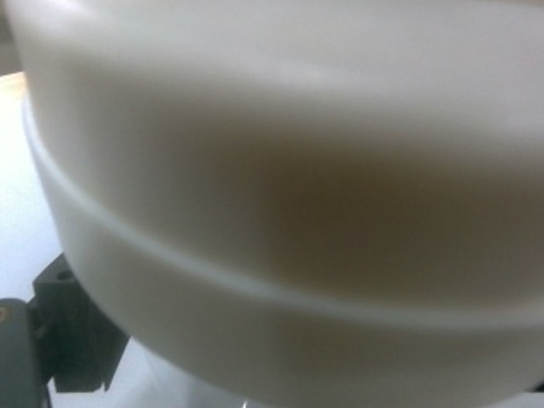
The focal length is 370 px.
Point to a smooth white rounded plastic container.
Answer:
(318, 186)

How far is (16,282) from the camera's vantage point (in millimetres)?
139

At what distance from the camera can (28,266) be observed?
0.14m

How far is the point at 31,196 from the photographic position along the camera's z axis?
0.17 meters

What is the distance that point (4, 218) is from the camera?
0.533ft
